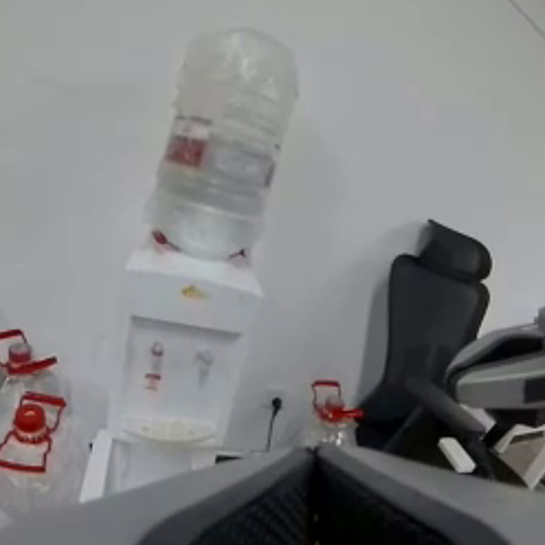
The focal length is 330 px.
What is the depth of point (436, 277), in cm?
111.6
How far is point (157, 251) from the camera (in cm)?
70.4
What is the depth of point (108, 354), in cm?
91.4
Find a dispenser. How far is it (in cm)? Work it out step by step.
Position in the image: (181, 372)
Edge pixels: (122, 369), (236, 391)
Apparent size = sqrt((236 - 122)**2 + (391 - 369)**2) = 116 px
Physical size ~ 27.6 cm
Distance from the camera = focal length * physical size / apparent size = 330 * 27.6 / 116 = 78.5 cm
